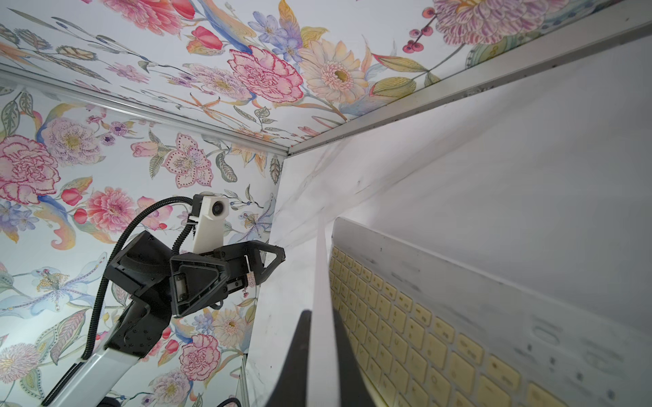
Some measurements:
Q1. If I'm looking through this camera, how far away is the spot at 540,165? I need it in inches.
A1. Roughly 6.1 inches

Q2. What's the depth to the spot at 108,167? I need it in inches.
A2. Roughly 26.5 inches

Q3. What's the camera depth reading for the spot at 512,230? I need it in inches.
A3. Roughly 6.4 inches

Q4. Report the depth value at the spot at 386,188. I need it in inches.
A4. Roughly 11.5 inches

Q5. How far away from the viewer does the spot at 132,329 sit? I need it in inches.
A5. Roughly 12.8 inches

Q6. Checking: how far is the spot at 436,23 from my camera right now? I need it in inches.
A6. Roughly 8.2 inches

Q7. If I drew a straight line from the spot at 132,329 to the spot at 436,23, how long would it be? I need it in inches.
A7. Roughly 20.0 inches

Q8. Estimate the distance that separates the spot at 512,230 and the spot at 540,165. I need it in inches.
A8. Roughly 1.8 inches

